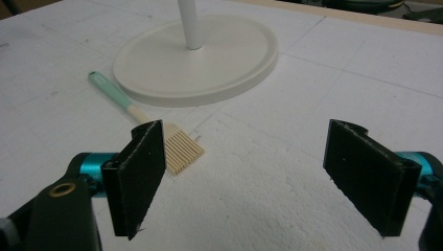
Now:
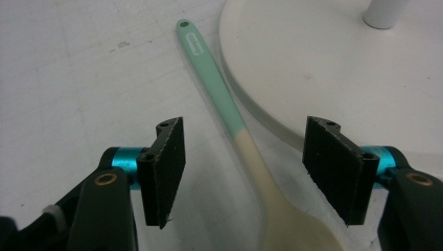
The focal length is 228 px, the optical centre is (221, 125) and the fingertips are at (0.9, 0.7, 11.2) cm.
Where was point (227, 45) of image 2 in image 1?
[119, 75]
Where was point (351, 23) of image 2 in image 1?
[181, 50]
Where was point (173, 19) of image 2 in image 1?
[85, 73]
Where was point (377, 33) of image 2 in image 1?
[194, 51]
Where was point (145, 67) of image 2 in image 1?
[72, 99]
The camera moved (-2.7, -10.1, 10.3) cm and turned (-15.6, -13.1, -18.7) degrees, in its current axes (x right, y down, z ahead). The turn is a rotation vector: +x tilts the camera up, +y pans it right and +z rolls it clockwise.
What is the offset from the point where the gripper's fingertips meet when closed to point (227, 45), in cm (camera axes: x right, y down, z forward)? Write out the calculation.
In image 1: (119, 75)
Lens distortion: small
Corrected for the turn = (119, 75) rotated by (15.6, 13.1, 18.7) degrees = (200, -14)
Disparity in y = -14 − 45 = -59 px
Pixels from centre = -14 − 125 = -139 px
Depth = (focal length × move down − pixels from centre × move ahead) / disparity = (228 × (-10.1) − (-139) × 10.3) / (-59) = (-2302.8 − (-1431.7)) / (-59) = -871.1 / (-59) = 14.8 cm
Right of the camera = (x − centre x) × depth / focal length = (227 − 221) × 14.8 / 228 = 0.4 cm
Down from the camera = (y − centre y) × depth / focal length = (45 − 125) × 14.8 / 228 = -5.2 cm
From the fingertips = (right, down, depth) − fingertips = (0.4, -5.2, 14.8) − (0.9, 0.7, 11.2) = (-0.5, -5.9, 3.6) cm
Between the fingers? no
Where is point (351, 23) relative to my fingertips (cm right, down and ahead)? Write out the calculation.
In image 1: (181, 50)
Lens distortion: small
Corrected for the turn = (181, 50) rotated by (15.6, 13.1, 18.7) degrees = (272, -28)
Disparity in x = 272 − 351 = -79 px
Pixels from centre = 272 − 221 = 51 px
Depth = (focal length × move right − pixels from centre × move ahead) / disparity = (228 × (-2.7) − 51 × 10.3) / (-79) = (-615.6 − 525.3) / (-79) = -1140.9 / (-79) = 14.4 cm
Right of the camera = (x − centre x) × depth / focal length = (351 − 221) × 14.4 / 228 = 8.2 cm
Down from the camera = (y − centre y) × depth / focal length = (23 − 125) × 14.4 / 228 = -6.4 cm
From the fingertips = (right, down, depth) − fingertips = (8.2, -6.4, 14.4) − (0.9, 0.7, 11.2) = (7.3, -7.1, 3.2) cm
Between the fingers? no
